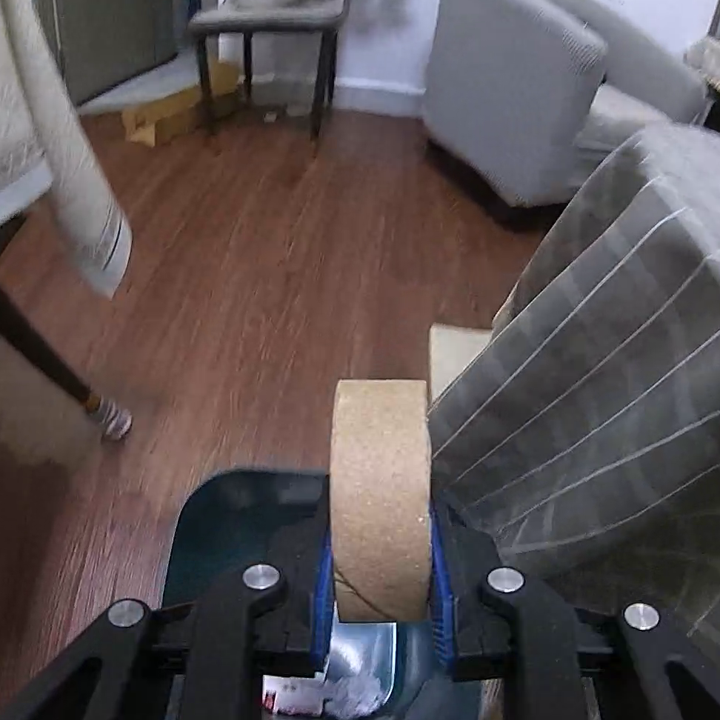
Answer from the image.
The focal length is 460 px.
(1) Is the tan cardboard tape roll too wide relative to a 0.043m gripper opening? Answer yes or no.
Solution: no
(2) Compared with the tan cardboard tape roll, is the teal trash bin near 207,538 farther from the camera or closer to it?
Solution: farther
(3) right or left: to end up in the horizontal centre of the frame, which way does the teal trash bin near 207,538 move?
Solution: right
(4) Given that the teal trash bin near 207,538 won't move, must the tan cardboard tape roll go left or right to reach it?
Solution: left
